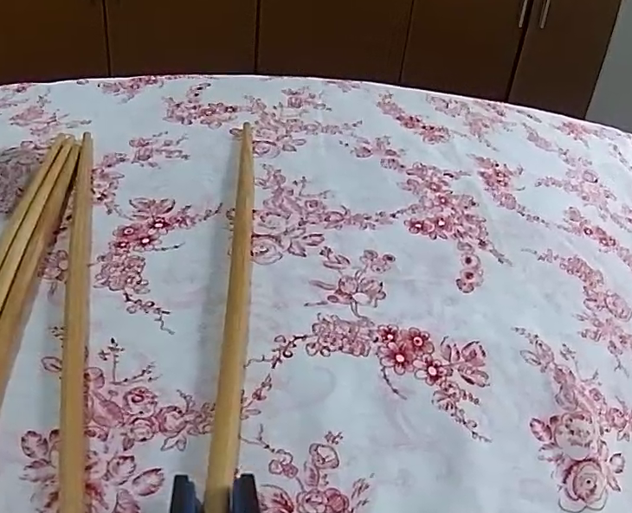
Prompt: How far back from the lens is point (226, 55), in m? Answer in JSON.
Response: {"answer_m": 1.316}

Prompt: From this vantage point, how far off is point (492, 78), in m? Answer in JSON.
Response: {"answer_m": 1.530}

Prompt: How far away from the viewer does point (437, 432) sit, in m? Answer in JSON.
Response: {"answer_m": 0.148}

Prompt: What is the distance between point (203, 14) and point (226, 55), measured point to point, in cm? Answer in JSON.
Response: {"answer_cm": 13.2}

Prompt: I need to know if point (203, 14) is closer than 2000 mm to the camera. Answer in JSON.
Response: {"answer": true}

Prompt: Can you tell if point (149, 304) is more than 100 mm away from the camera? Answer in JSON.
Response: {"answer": true}

